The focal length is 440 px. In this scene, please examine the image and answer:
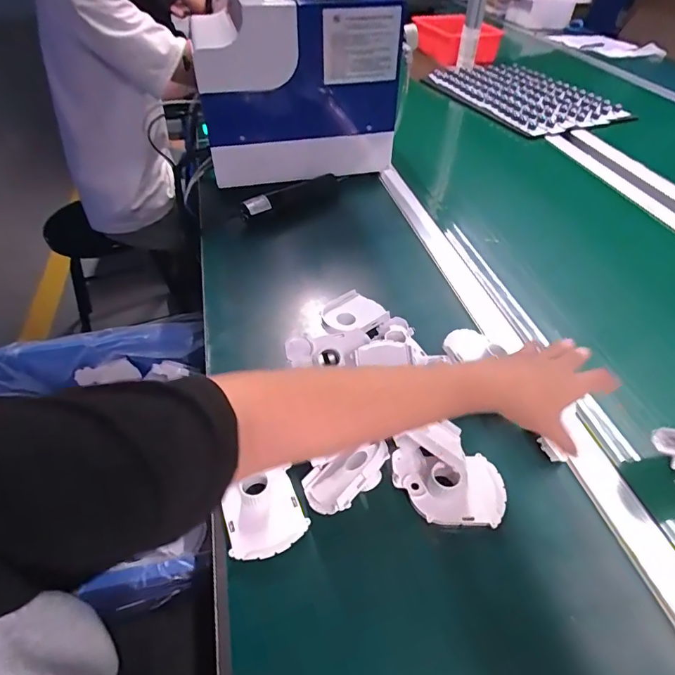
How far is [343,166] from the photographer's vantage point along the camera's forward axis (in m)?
0.81

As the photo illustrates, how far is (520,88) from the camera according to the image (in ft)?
3.75

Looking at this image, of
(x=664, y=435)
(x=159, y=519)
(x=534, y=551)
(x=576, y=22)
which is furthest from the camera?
(x=576, y=22)

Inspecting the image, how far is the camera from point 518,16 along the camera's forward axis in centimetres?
158.1

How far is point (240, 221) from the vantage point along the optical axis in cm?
73.6

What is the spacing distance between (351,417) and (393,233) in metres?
0.48

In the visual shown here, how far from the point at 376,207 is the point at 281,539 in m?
0.56

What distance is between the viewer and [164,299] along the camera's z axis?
1627 mm

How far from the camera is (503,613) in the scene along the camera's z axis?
1.199 ft

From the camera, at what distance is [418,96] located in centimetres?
137.9

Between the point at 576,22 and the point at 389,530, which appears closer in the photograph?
the point at 389,530

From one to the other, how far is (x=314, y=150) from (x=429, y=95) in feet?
2.80

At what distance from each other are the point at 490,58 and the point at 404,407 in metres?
1.31

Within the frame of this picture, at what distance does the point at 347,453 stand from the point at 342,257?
0.42 m

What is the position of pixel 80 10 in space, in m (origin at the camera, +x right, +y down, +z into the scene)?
(-0.435, -0.554, 0.748)

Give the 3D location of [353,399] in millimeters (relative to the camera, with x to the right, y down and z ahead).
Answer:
(12, 47, 338)

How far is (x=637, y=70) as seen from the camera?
152.2cm

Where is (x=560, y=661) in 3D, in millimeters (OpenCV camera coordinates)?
(174, 253, 346)

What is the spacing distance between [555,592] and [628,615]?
0.176 feet

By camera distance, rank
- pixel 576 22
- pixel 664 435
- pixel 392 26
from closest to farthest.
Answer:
1. pixel 664 435
2. pixel 392 26
3. pixel 576 22

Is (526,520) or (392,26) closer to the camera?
(526,520)

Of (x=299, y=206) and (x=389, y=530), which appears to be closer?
(x=389, y=530)

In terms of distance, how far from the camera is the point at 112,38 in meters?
0.76
